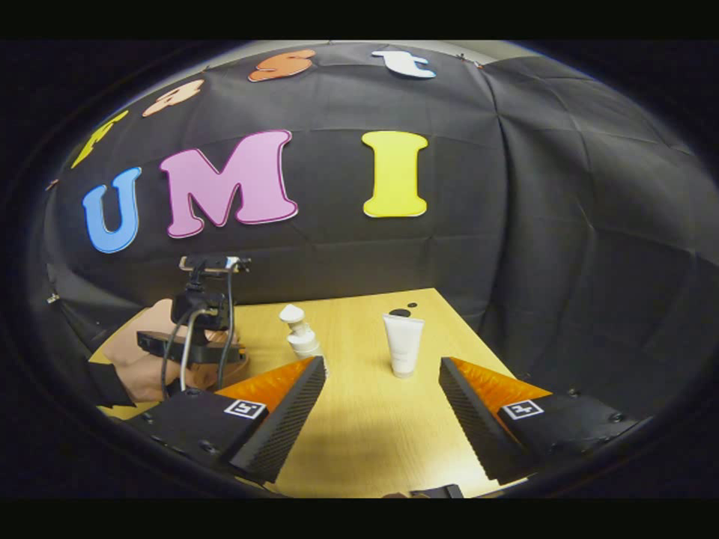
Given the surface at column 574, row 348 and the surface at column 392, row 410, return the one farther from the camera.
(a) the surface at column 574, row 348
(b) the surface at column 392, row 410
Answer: (a)
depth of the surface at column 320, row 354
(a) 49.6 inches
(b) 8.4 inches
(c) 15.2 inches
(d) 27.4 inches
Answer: (c)
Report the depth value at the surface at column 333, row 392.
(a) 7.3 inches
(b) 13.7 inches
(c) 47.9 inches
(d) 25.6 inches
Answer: (b)
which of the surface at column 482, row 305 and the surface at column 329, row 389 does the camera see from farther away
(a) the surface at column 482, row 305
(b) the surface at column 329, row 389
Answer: (a)
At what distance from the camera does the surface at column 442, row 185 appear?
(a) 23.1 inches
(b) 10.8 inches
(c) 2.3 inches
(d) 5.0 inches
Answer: (a)
